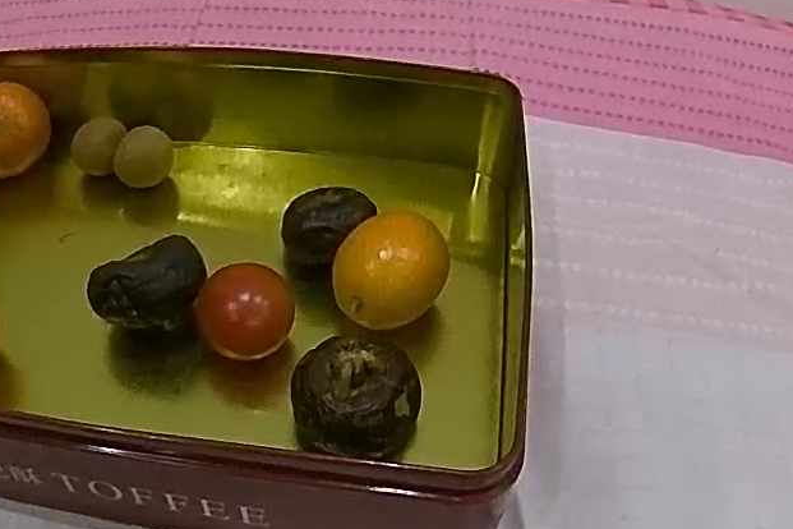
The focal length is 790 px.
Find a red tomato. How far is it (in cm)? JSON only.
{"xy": [248, 304], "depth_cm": 24.2}
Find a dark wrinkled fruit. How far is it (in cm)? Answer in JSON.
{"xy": [354, 391], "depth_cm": 22.3}
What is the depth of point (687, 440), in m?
0.236
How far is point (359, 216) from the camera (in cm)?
26.5
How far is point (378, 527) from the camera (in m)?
0.195
